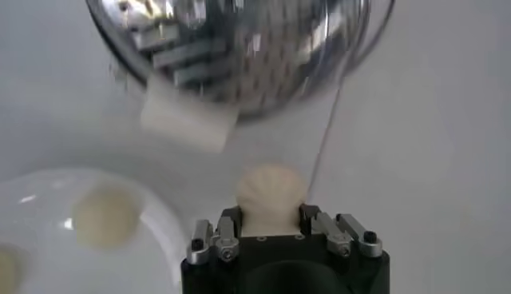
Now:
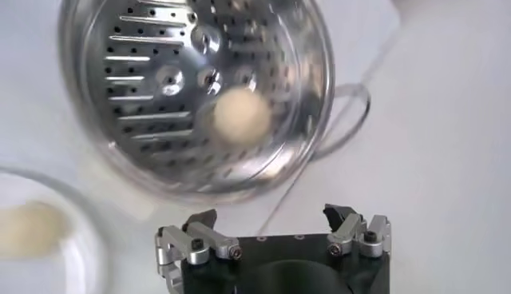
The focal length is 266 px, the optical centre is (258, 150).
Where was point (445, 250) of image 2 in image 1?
[495, 168]
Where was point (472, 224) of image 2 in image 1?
out of view
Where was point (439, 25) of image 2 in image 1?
out of view
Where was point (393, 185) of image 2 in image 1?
[430, 114]
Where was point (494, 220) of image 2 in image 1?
out of view
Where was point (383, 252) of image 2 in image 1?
on the gripper
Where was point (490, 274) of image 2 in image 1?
out of view
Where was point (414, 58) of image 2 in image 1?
out of view
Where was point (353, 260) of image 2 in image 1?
on the gripper
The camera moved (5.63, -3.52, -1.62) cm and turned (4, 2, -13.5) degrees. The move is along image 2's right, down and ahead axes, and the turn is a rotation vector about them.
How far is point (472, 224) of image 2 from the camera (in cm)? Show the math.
In image 1: out of view, so can't triangulate
Depth ≈ 70.9 cm
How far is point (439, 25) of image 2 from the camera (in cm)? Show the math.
In image 1: out of view, so can't triangulate
Depth ≈ 67.4 cm
